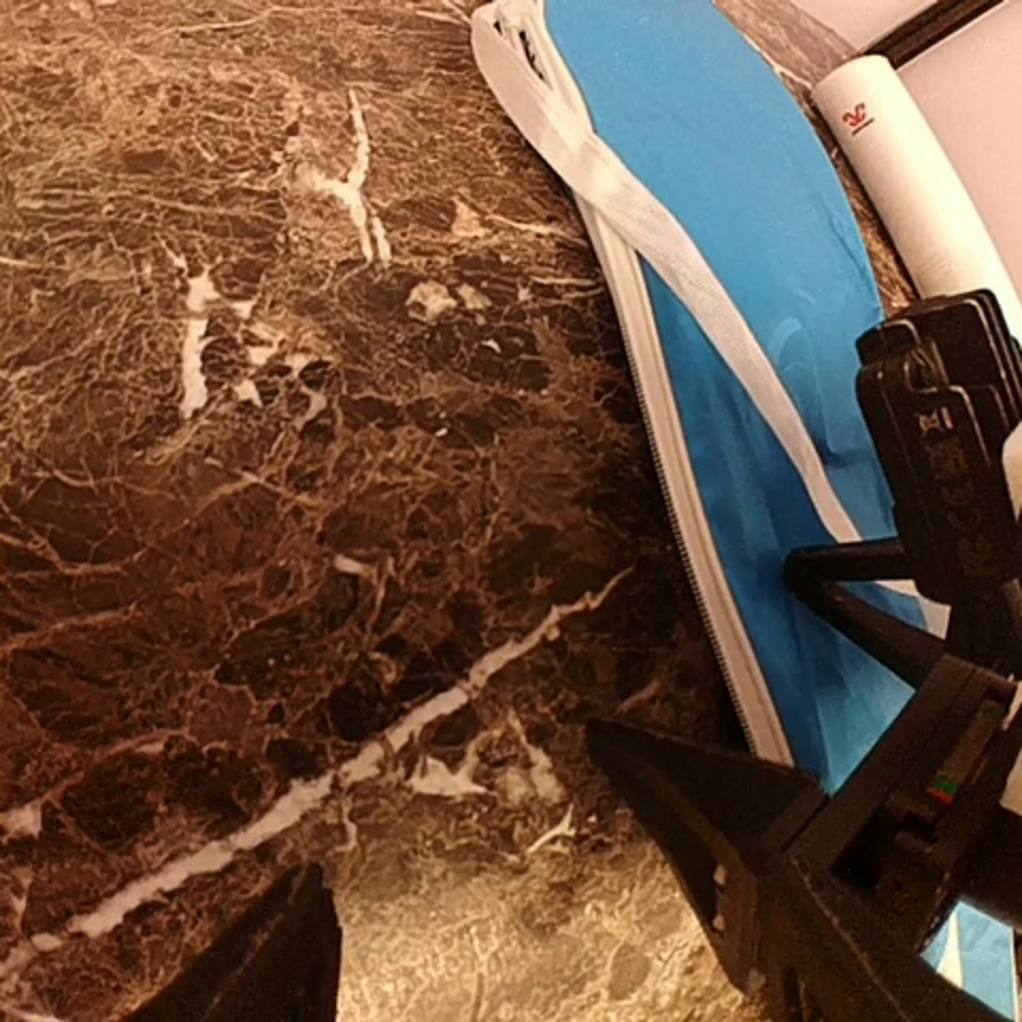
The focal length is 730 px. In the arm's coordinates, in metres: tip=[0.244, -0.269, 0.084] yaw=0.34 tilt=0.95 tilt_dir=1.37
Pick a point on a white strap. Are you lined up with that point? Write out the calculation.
White strap: at (561, 137)
Going straight down, the gripper lands at: (359, 849)
Offset right in the image ≈ 0.041 m
Offset up in the image ≈ 0.214 m
Image right, in the arm's axes = (cos(yaw), sin(yaw)) = (cos(0.34), sin(0.34)) = (0.943, 0.333)
Image up, in the arm's axes = (-sin(yaw), cos(yaw)) = (-0.333, 0.943)
Move = offset right × image right + offset up × image up = 0.041 × (0.943, 0.333) + 0.214 × (-0.333, 0.943) = (-0.033, 0.215) m
Target = tip + move = (0.244, -0.269) + (-0.033, 0.215) = (0.211, -0.054) m
Length of the move = √((-0.033)² + 0.215²) = 0.218 m
Lined up (within 0.02 m)? 0.218 ≥ 0.02, so no
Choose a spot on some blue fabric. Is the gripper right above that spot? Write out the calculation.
Blue fabric: at (688, 105)
Going straight down, the gripper lands at: (359, 849)
Offset right in the image ≈ 0.113 m
Offset up in the image ≈ 0.286 m
Image right, in the arm's axes = (cos(yaw), sin(yaw)) = (cos(0.34), sin(0.34)) = (0.943, 0.333)
Image up, in the arm's axes = (-sin(yaw), cos(yaw)) = (-0.333, 0.943)
Move = offset right × image right + offset up × image up = 0.113 × (0.943, 0.333) + 0.286 × (-0.333, 0.943) = (0.011, 0.307) m
Target = tip + move = (0.244, -0.269) + (0.011, 0.307) = (0.255, 0.038) m
Length of the move = √(0.011² + 0.307²) = 0.307 m
Lined up (within 0.02 m)? 0.307 ≥ 0.02, so no
